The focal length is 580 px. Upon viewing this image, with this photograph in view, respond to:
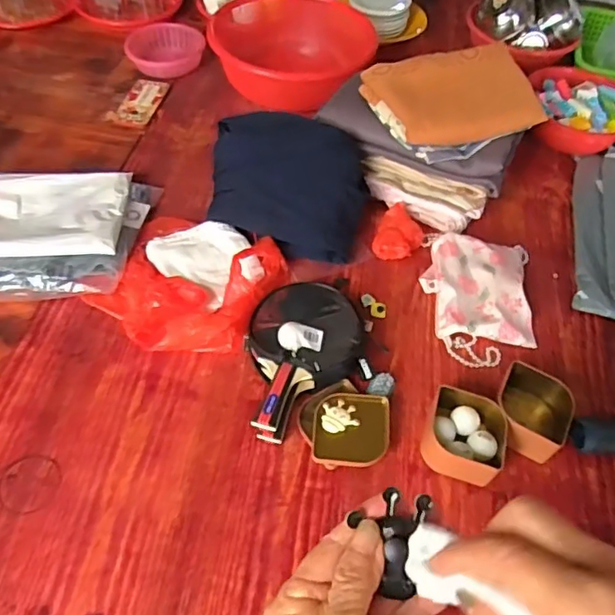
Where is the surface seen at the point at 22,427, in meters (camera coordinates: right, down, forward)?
(-0.376, 0.159, 0.767)

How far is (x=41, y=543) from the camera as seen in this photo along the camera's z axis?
0.686 metres

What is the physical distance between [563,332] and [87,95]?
105.4 cm

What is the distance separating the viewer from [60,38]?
4.409 feet

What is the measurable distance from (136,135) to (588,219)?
0.874 meters

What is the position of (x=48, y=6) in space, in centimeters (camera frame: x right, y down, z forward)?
(-63.8, -74.2, 143.0)

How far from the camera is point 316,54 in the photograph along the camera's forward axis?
1.274 meters

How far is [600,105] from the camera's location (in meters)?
1.149

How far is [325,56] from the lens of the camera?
1.268 m

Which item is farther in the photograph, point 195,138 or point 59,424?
point 195,138

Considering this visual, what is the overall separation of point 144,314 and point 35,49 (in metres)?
0.874

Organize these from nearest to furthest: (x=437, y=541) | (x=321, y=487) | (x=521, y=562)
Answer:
(x=521, y=562), (x=437, y=541), (x=321, y=487)

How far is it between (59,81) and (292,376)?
92.7 centimetres

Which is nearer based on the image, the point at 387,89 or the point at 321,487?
the point at 321,487

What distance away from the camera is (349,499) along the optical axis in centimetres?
74.8

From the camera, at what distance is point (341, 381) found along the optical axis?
33.07 inches

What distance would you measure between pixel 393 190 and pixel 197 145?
0.398 metres

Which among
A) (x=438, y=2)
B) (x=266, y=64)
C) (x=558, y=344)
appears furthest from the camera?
(x=438, y=2)

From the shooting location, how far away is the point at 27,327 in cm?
86.2

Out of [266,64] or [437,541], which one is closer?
[437,541]

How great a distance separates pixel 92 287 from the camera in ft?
2.770

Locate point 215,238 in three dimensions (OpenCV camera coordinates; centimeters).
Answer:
(-15.2, -11.4, 96.1)

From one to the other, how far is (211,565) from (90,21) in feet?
4.071
